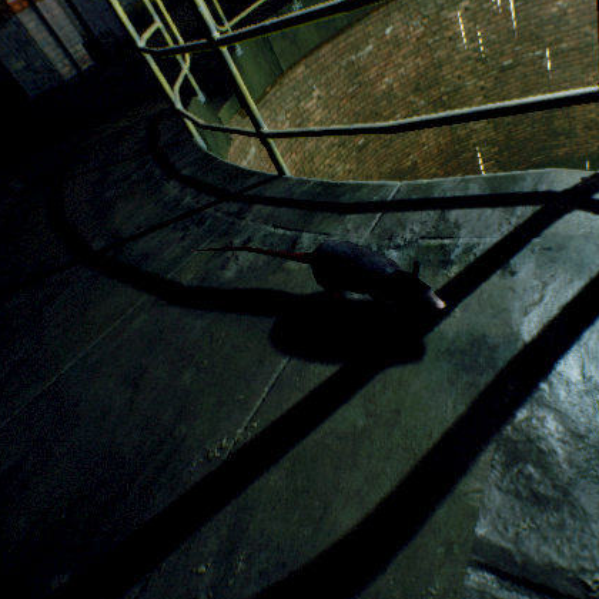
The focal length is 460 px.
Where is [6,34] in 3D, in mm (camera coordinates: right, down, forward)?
(-4594, -4162, 6736)

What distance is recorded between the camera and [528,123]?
8.61 m

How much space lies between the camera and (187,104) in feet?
13.8

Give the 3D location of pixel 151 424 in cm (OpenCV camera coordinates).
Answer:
(-46, 37, 148)

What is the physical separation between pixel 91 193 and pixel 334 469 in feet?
10.2

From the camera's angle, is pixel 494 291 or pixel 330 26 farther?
pixel 330 26

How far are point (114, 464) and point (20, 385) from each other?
811 mm

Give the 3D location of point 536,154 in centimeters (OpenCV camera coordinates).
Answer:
(492, -303, 909)

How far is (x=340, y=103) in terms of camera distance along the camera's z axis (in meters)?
7.46

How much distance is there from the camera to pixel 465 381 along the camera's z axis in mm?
1125

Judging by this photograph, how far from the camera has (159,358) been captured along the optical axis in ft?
5.55

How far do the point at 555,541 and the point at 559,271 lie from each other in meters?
0.66

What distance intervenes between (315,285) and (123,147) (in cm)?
327

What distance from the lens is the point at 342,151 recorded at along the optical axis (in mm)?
7826

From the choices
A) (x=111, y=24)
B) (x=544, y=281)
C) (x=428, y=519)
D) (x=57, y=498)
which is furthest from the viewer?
(x=111, y=24)

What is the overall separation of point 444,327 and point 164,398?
91 cm

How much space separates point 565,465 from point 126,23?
3292 mm

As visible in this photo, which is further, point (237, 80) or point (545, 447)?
point (237, 80)

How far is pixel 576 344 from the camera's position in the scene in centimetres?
109

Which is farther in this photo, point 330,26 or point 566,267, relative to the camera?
point 330,26

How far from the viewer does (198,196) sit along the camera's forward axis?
2.56 meters

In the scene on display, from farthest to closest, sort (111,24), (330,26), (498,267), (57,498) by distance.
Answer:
(111,24) > (330,26) > (57,498) > (498,267)

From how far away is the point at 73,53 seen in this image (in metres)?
7.06
